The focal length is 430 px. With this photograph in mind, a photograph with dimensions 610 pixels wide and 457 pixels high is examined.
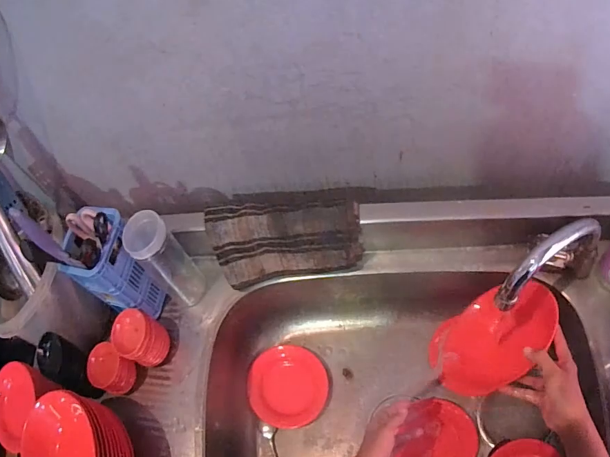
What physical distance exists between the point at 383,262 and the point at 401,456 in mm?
305

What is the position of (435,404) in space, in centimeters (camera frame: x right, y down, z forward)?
(19.2, 27.9, 60.5)

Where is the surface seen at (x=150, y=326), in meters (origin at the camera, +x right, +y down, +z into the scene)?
(-0.235, 0.135, 0.583)

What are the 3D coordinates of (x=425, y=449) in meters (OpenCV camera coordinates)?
(0.164, 0.343, 0.574)

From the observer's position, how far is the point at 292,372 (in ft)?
2.216

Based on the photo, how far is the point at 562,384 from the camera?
362 millimetres

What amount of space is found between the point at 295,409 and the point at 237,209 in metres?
0.333

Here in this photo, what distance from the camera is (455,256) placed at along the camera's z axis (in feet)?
1.974

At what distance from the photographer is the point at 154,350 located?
0.589 metres

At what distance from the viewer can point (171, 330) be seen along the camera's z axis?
629 millimetres

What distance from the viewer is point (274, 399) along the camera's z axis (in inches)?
26.62

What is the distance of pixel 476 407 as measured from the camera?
0.607 m

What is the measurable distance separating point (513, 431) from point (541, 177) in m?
0.422

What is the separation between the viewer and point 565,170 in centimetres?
58.4

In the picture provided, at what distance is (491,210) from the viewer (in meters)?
0.556
